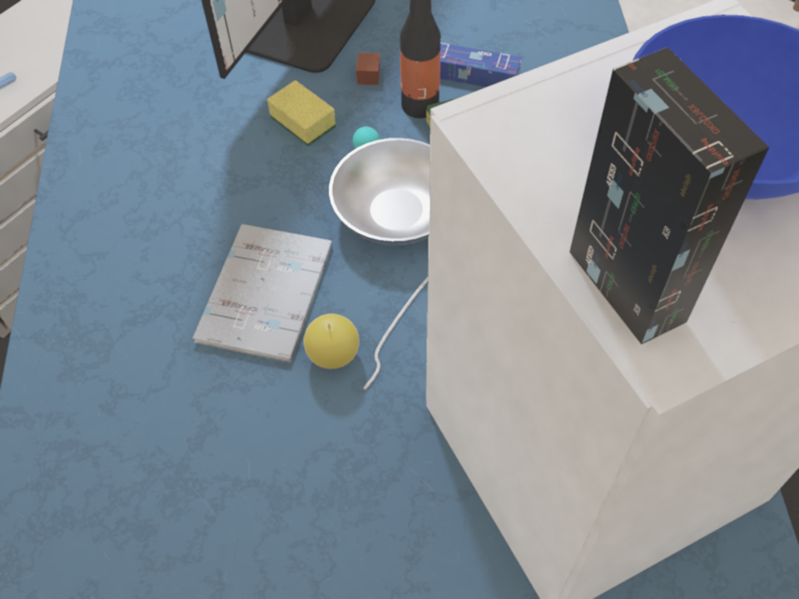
Could you check if the block near (x=368, y=69) is closer to the camera than 4000 millimeters? Answer: Yep
What's the depth to the bowl near (x=384, y=191) in mm? Just the number. Answer: 1321
Less than 750 millimeters from the camera: is that where the box near (x=661, y=191) is? Answer: Yep
depth of the sponge near (x=301, y=113)
Measure in mm. Just the number. Answer: 1362
Which one's nearer, pixel (x=281, y=236) or pixel (x=511, y=547)? Answer: pixel (x=511, y=547)
Tell me how much more distant pixel (x=441, y=475) is than pixel (x=576, y=104). Measure in mm. Just the number. Answer: 366
Please compute the straight-line distance between the bowl near (x=384, y=191) and the box near (x=661, y=191). Measure in mm. Just the number. Answer: 846
